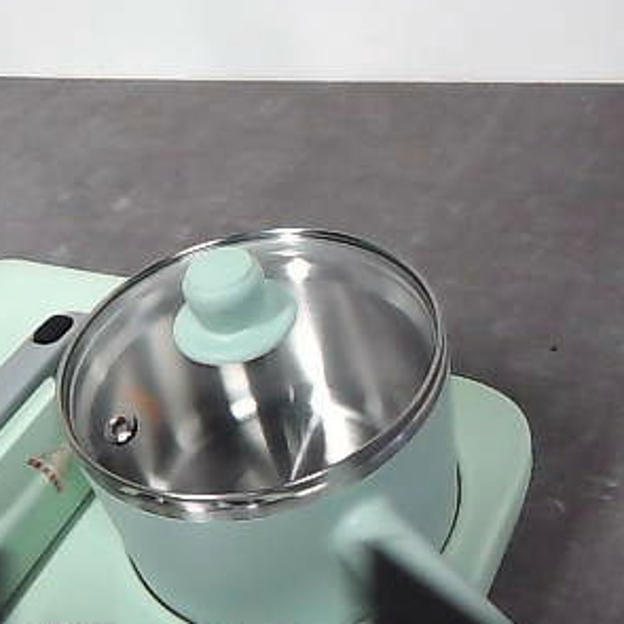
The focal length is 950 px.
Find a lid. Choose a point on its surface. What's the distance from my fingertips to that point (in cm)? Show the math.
Where the fingertips would meet: at (183, 577), depth ≈ 12.3 cm
Lid: at (259, 366), depth ≈ 37.0 cm
Forward = object depth - fingertip depth = 37.0 - 12.3 = 24.7 cm
Right of the fingertips ≈ 3.1 cm
Down from the fingertips ≈ -2.2 cm
Straight-line distance = √(forward² + right² + down²) = √(24.7² + 3.1² + (-2.2)²) = 25.0 cm
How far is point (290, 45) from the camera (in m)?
0.843
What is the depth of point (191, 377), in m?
0.402
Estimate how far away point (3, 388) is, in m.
0.438
